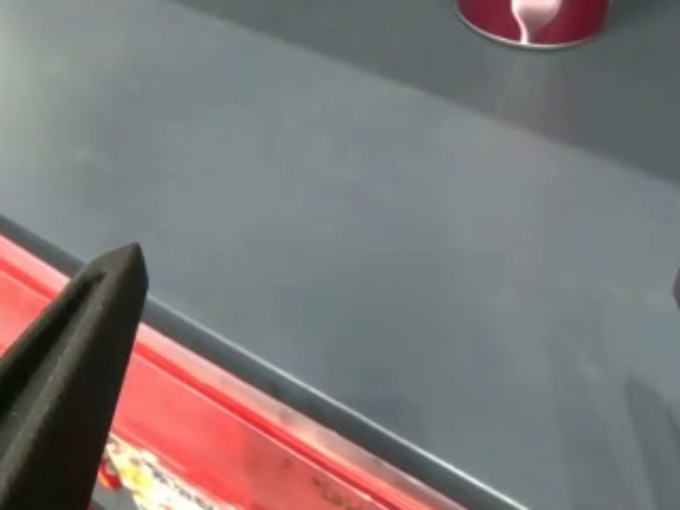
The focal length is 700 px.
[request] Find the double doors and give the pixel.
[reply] I can't spot any double doors.
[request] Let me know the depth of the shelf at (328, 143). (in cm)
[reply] approx. 27.1cm
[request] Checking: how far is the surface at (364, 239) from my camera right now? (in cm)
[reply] approx. 23.4cm
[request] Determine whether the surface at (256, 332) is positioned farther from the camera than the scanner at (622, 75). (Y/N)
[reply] I can't see the scanner here.
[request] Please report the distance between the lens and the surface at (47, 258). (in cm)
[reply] approx. 23.4cm
